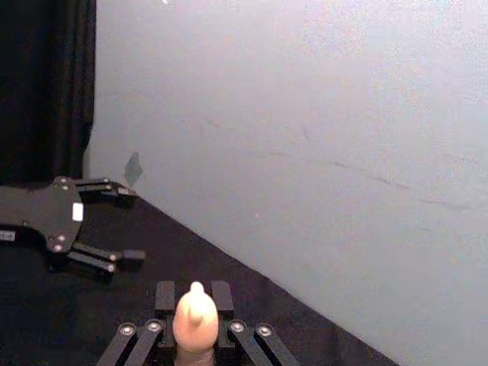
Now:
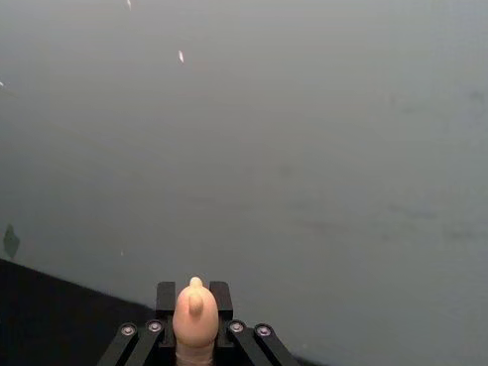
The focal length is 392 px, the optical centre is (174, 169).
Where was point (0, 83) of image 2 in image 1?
[164, 0]
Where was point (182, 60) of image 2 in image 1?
out of view
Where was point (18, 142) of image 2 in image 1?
[168, 68]
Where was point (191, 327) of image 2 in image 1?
moved
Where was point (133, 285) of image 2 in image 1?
[260, 252]
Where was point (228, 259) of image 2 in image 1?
[403, 262]
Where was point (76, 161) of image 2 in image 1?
[231, 101]
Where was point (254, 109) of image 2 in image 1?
out of view
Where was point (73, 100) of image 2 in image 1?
[247, 31]
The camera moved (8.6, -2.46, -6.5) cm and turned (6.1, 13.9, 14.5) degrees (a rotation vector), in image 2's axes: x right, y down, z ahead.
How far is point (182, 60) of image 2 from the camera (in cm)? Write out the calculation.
Same point in image 1: out of view, so can't triangulate
Estimated depth ≈ 48.7 cm
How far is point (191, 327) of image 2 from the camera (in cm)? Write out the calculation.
Same point in image 1: it moved, so can't triangulate
Estimated depth ≈ 13.0 cm
